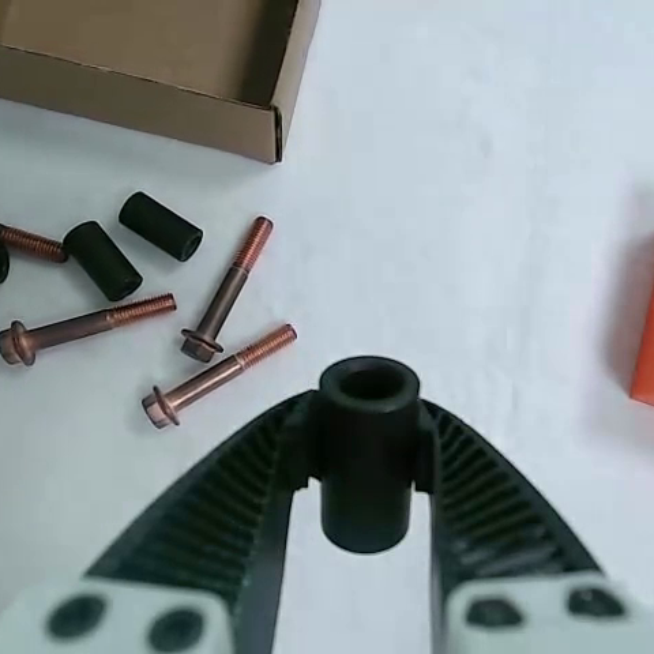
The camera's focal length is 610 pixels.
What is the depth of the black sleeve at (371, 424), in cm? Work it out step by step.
Physical size ≈ 4.4 cm
Edges: (367, 355), (379, 553)
Size in the image = √((379 - 367)² + (553 - 355)²) = 198 px
Distance from the camera = focal length × physical size / size in the image = 610 × 4.4 / 198 = 13.6 cm
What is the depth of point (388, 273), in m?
0.31
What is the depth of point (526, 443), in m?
0.30
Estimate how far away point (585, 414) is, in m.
0.31
